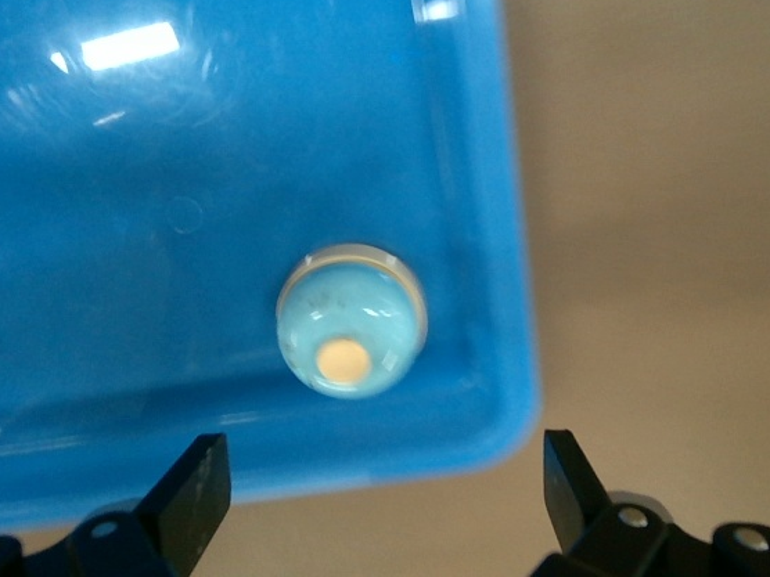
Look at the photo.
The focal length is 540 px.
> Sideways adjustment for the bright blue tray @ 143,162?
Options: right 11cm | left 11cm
left 11cm
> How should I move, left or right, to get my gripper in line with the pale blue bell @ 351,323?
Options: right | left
left
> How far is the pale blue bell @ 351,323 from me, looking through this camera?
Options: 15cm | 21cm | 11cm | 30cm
21cm
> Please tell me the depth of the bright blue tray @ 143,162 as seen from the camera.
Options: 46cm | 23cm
23cm
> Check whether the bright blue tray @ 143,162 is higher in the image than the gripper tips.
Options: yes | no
yes
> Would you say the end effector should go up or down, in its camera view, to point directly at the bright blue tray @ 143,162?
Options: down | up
up
